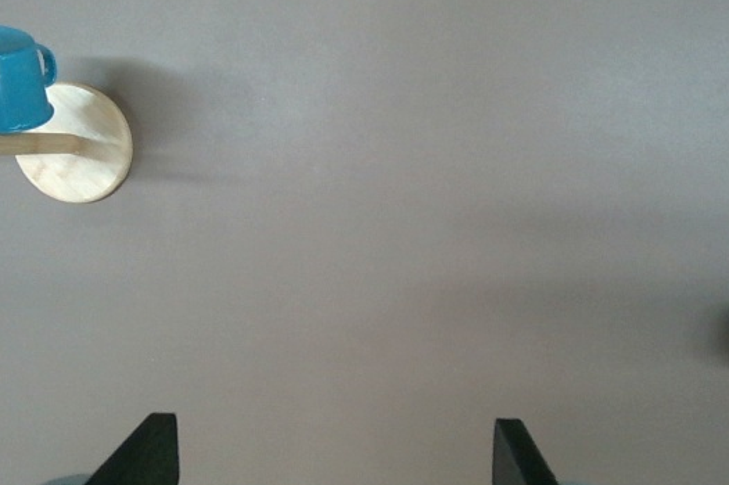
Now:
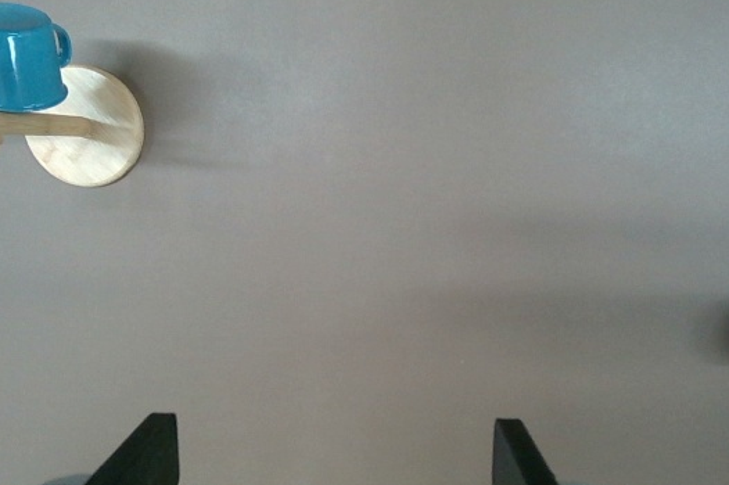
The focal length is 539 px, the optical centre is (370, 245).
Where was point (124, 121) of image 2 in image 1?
[112, 137]
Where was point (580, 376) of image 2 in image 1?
[574, 382]
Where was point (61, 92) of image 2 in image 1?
[47, 111]
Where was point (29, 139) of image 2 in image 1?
[19, 157]
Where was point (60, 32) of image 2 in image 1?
[45, 52]
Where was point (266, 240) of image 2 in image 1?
[257, 252]
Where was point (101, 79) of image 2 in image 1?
[89, 96]
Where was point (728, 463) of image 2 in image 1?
[725, 466]
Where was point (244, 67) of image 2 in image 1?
[231, 80]
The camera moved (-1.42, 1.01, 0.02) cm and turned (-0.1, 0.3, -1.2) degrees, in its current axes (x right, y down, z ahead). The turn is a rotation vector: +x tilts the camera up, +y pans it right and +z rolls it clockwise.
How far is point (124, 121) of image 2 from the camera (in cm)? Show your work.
Same point in image 1: (112, 137)
Lens distortion: small
Corrected for the turn = (112, 137) rotated by (0.1, -0.3, 1.2) degrees = (111, 130)
Parallax in x = 111 - 124 = -13 px
Pixels from centre = 111 - 370 = -259 px
Depth = (focal length · move right - pixels from centre · move ahead) / parallax = (539 · (-1.42) - (-259) · 0.02) / (-13) = (-765.38 - (-5.18)) / (-13) = -760.2 / (-13) = 58.5 cm
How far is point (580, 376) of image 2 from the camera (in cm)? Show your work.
Same point in image 1: (574, 382)
Lens distortion: small
Corrected for the turn = (574, 382) rotated by (0.1, -0.3, 1.2) degrees = (568, 385)
Parallax in x = 568 - 580 = -12 px
Pixels from centre = 568 - 370 = 198 px
Depth = (focal length · move right - pixels from centre · move ahead) / parallax = (539 · (-1.42) - 198 · 0.02) / (-12) = (-765.38 - 3.96) / (-12) = -769.34 / (-12) = 64.1 cm
